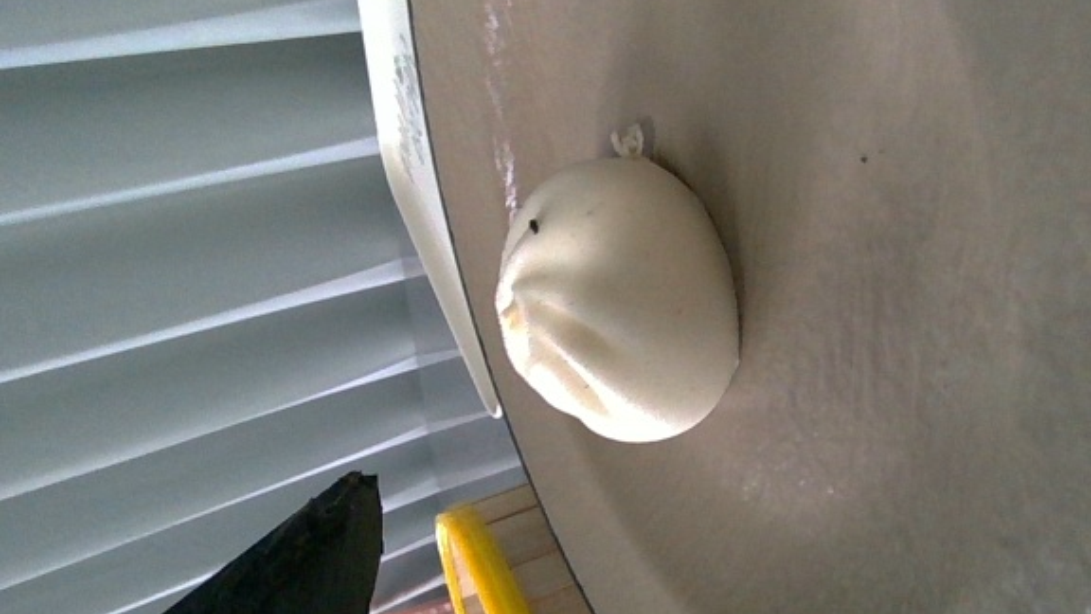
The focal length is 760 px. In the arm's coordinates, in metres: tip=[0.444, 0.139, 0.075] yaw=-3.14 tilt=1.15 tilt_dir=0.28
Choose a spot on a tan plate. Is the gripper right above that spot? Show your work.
Tan plate: at (923, 80)
Where the gripper would land: (870, 414)
Offset right in the image: about -0.010 m (as if seen from straight overhead; perspective puts the point's pixel right of the landing spot)
Offset up in the image: about 0.049 m
Image right, in the arm's axes = (cos(yaw), sin(yaw)) = (cos(-3.14), sin(-3.14)) = (-1.000, -0.002)
Image up, in the arm's axes = (-sin(yaw), cos(yaw)) = (0.002, -1.000)
Move = offset right * image right + offset up * image up = -0.010 * (-1.000, -0.002) + 0.049 * (0.002, -1.000) = (0.010, -0.049) m
Goal = tip + move = (0.444, 0.139) + (0.010, -0.049) = (0.454, 0.090) m
Length of the move = sqrt(0.010^2 + (-0.049)^2) = 0.050 m
Lined up (within 0.02 m)? 0.050 >= 0.02, so no
